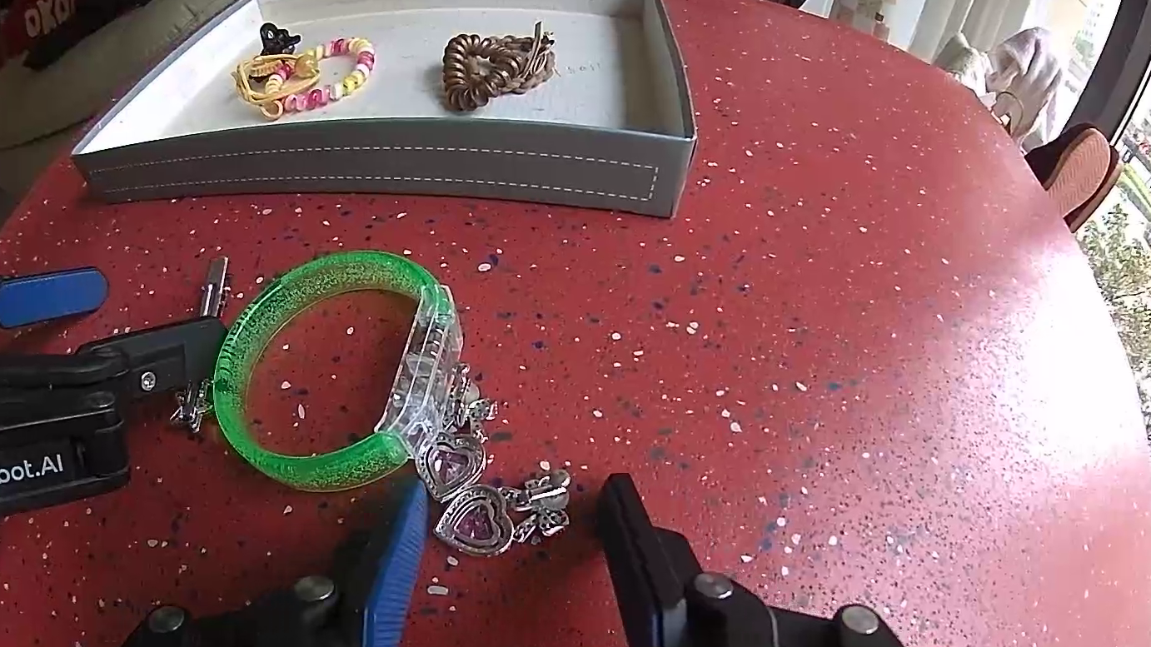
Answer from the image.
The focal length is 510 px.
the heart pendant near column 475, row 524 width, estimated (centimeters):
2
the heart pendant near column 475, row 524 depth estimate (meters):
0.12
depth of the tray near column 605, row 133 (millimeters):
149
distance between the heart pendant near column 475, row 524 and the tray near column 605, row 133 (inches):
5
